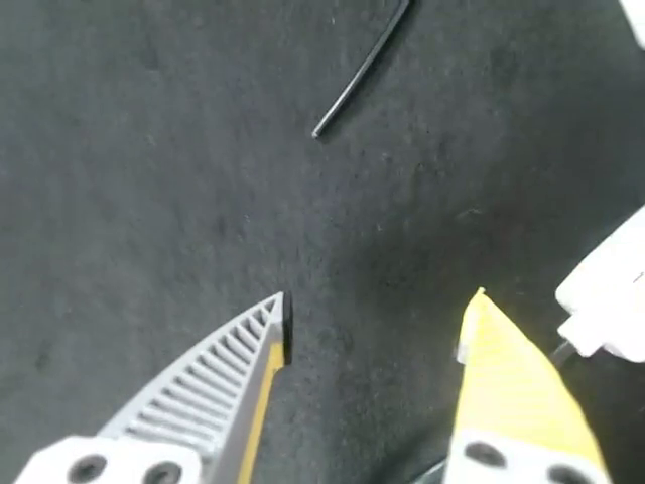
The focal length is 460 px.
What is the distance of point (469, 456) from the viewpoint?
7.9cm

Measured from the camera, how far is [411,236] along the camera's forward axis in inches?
6.17

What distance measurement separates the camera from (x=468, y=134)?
155 mm

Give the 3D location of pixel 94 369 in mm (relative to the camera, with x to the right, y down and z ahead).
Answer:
(-79, 49, 168)

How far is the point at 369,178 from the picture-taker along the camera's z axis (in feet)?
0.52

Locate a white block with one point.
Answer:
(609, 286)

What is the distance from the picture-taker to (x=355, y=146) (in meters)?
0.16

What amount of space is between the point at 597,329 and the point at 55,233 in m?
0.18

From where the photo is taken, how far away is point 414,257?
157 millimetres

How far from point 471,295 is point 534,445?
0.08 metres

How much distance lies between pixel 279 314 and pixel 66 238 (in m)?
0.10

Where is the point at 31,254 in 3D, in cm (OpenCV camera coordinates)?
(-10.4, 0.7, 17.1)

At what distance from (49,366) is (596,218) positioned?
0.20 meters

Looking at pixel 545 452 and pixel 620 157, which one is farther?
pixel 620 157

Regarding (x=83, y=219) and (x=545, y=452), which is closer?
(x=545, y=452)

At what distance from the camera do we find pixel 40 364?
170mm

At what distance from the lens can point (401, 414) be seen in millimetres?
157

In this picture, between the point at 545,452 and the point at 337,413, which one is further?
the point at 337,413
